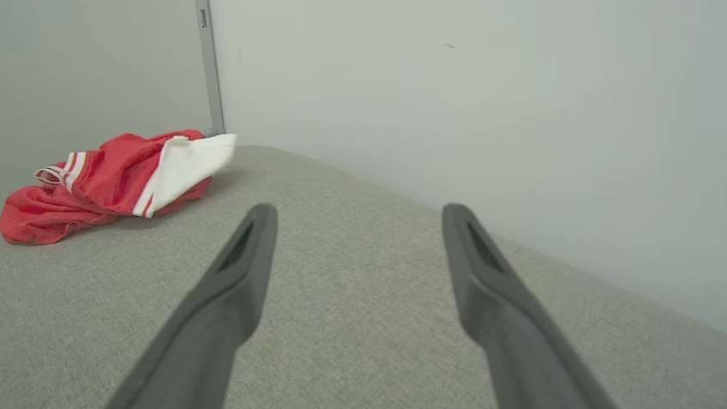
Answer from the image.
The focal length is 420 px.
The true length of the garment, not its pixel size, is 25.3 centimetres.
